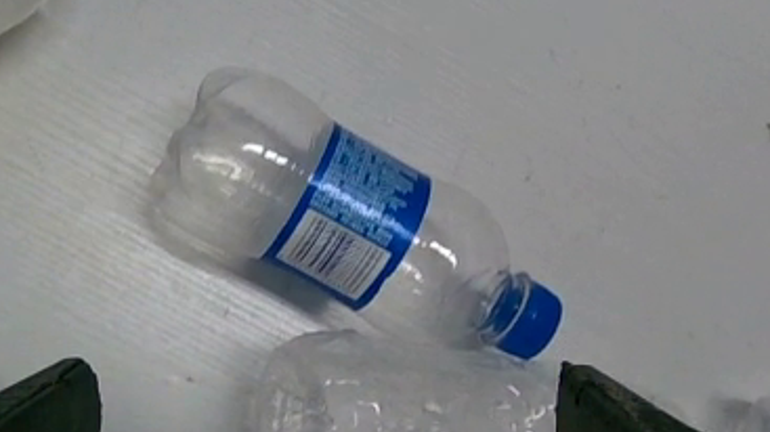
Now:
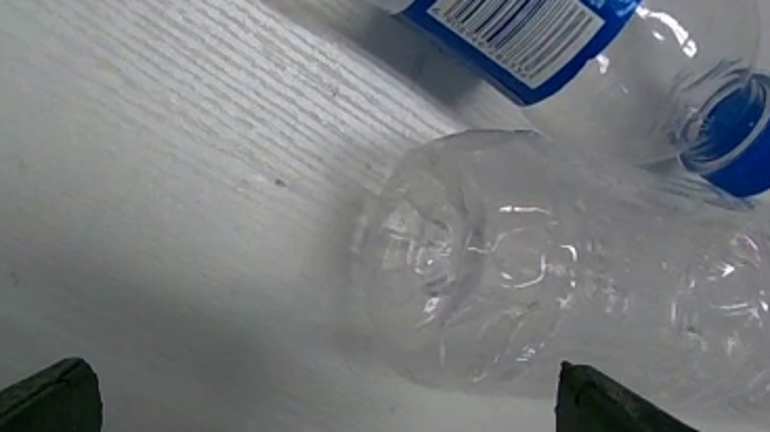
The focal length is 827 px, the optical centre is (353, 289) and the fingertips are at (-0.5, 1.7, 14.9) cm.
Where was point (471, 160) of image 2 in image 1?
[307, 353]
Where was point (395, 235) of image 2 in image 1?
[276, 410]
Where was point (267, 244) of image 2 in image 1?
[183, 426]
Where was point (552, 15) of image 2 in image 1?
[357, 252]
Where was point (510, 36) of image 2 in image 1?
[333, 267]
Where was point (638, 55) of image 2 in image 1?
[422, 271]
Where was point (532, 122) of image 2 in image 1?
[365, 321]
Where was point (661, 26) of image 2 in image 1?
[433, 251]
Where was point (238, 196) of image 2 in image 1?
[160, 392]
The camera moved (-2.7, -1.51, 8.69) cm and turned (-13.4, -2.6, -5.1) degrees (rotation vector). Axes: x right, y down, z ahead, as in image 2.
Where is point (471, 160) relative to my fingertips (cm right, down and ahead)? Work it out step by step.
Match in image 1: (307, 353)
Lens distortion: small
With the camera's turn undone = (307, 353) rotated by (13.4, 2.6, 5.1) degrees = (348, 156)
Parallax in x = 348 − 471 = -123 px
Pixels from centre = 348 − 353 = -5 px
Depth = (focal length × move right − pixels from centre × move ahead) ÷ parallax = (827 × (-2.7) − (-5) × 8.69) ÷ (-123) = (-2232.9 − (-43.45)) ÷ (-123) = -2189.45 ÷ (-123) = 17.8 cm
Right of the camera = (x − centre x) × depth ÷ focal length = (471 − 353) × 17.8 ÷ 827 = 2.5 cm
Down from the camera = (y − centre y) × depth ÷ focal length = (160 − 289) × 17.8 ÷ 827 = -2.8 cm
From the fingertips = (right, down, depth) − fingertips = (2.5, -2.8, 17.8) − (-0.5, 1.7, 14.9) = (3.0, -4.5, 2.9) cm
Between the fingers? no
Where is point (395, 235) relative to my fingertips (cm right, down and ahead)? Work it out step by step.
Match in image 1: (276, 410)
Lens distortion: small
With the camera's turn undone = (276, 410) rotated by (13.4, 2.6, 5.1) degrees = (312, 210)
Parallax in x = 312 − 395 = -83 px
Pixels from centre = 312 − 353 = -41 px
Depth = (focal length × move right − pixels from centre × move ahead) ÷ parallax = (827 × (-2.7) − (-41) × 8.69) ÷ (-83) = (-2232.9 − (-356.29)) ÷ (-83) = -1876.61 ÷ (-83) = 22.6 cm
Right of the camera = (x − centre x) × depth ÷ focal length = (395 − 353) × 22.6 ÷ 827 = 1.1 cm
Down from the camera = (y − centre y) × depth ÷ focal length = (235 − 289) × 22.6 ÷ 827 = -1.5 cm
From the fingertips = (right, down, depth) − fingertips = (1.1, -1.5, 22.6) − (-0.5, 1.7, 14.9) = (1.6, -3.2, 7.7) cm
Between the fingers? no
